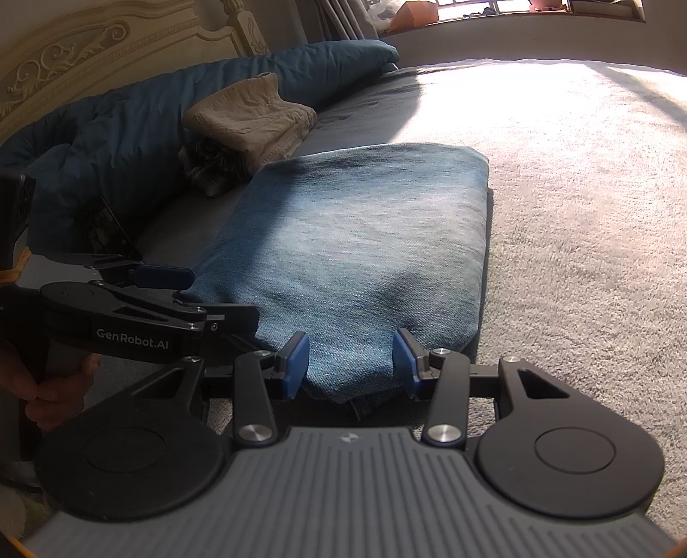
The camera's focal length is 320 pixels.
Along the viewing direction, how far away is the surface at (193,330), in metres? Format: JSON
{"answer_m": 0.132}
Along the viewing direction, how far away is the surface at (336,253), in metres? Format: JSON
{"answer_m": 0.223}
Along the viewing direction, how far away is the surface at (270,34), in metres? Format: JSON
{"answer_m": 1.212}
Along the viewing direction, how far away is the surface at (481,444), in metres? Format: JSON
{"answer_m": 0.053}
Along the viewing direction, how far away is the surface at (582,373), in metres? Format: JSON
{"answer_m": 0.121}
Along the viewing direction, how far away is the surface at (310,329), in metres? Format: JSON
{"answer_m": 0.189}
